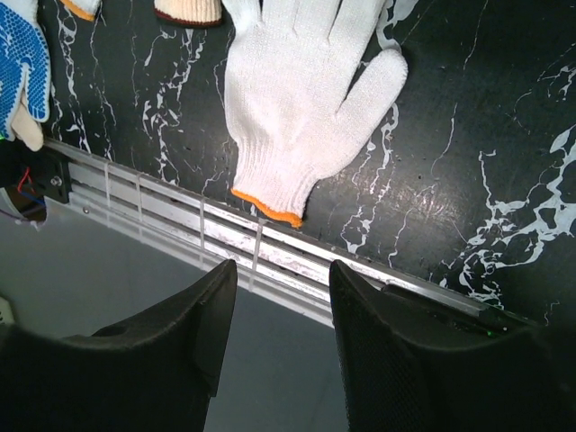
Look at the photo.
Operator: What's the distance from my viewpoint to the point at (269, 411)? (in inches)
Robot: I'd say 19.3 inches.
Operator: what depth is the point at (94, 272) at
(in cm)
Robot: Around 52.1 centimetres.
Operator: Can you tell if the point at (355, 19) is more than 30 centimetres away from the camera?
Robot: no
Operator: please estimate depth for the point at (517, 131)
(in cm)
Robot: About 24.0 centimetres.
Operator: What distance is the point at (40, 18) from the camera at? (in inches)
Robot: Roughly 14.5 inches.
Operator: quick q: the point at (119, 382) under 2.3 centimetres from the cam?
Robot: no
